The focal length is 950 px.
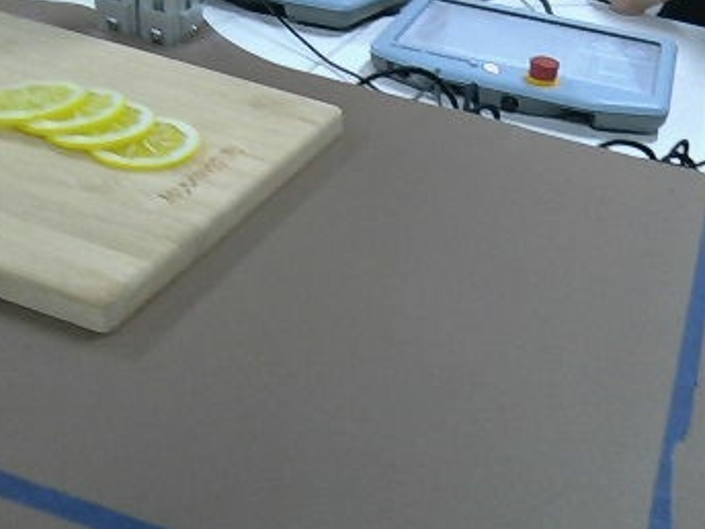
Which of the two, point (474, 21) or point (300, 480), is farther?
point (474, 21)

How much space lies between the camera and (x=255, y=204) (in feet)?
1.65

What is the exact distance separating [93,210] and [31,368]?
0.10 meters

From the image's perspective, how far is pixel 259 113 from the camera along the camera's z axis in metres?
0.57

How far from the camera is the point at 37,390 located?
381 millimetres

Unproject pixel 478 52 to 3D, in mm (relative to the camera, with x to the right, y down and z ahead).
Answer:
(127, -213, 956)

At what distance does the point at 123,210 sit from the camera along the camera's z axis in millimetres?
465

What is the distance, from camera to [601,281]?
1.573 ft

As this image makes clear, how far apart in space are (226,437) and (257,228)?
0.507 ft

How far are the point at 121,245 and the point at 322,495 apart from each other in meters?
0.16

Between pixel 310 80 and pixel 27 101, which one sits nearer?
pixel 27 101

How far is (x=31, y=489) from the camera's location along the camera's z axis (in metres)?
0.34

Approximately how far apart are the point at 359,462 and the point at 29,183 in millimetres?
226

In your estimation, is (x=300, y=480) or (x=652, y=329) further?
(x=652, y=329)

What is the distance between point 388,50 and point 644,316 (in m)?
0.55

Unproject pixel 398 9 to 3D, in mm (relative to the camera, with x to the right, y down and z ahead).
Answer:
(55, -295, 1116)

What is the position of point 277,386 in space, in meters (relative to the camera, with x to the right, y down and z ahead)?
(-0.030, 0.050, 0.393)

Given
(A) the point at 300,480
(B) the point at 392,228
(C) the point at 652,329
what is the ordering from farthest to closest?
1. (B) the point at 392,228
2. (C) the point at 652,329
3. (A) the point at 300,480

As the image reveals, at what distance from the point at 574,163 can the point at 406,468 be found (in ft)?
0.99

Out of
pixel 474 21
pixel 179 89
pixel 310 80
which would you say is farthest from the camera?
pixel 474 21

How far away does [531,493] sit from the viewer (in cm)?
35.1

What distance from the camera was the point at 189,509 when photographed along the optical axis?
1.098 feet

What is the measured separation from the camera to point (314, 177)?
54.7cm
